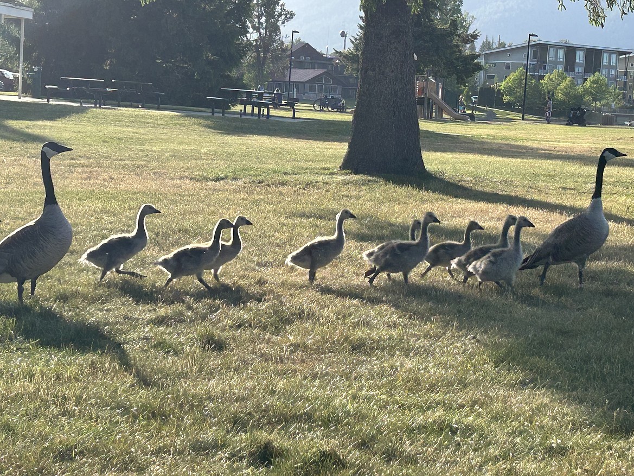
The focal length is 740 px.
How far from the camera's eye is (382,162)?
644 inches

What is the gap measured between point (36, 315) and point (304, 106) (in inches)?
2786

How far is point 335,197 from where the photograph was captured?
13516 millimetres

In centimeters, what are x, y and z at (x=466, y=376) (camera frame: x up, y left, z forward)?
(-101, -109, 533)

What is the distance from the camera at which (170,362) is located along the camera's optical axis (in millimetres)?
5340

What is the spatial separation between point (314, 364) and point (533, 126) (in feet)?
167

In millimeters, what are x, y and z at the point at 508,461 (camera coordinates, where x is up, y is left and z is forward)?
(-1269, -1093, 4187)

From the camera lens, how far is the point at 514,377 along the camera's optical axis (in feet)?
17.6

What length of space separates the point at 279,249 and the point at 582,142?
3039cm

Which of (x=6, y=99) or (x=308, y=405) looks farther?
(x=6, y=99)

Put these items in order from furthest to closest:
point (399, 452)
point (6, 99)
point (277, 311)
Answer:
point (6, 99) > point (277, 311) > point (399, 452)

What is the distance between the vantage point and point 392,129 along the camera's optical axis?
53.1 ft

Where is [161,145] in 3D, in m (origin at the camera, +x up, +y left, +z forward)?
(2.80, 4.70, 22.22)

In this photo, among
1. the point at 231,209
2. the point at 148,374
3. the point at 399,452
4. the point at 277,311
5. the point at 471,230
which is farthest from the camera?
the point at 231,209

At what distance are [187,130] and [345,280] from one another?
21.2 metres

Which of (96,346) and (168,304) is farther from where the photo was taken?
(168,304)

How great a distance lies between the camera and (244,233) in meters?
9.98

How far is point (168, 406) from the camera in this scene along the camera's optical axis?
15.2ft

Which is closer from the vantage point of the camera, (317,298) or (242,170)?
(317,298)

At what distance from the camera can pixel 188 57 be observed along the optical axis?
47.1 metres

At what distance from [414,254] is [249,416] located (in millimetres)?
3671

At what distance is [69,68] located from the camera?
4757cm

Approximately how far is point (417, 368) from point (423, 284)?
2683mm
